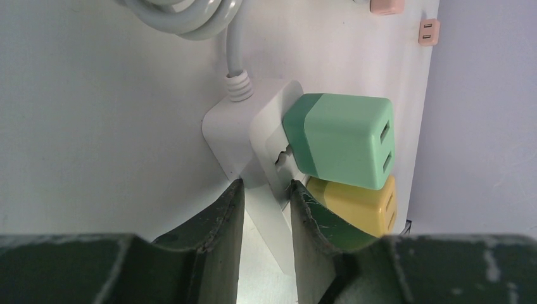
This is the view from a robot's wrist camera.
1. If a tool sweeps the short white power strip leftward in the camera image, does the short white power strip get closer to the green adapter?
no
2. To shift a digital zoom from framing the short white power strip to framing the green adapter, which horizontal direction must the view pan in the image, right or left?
right
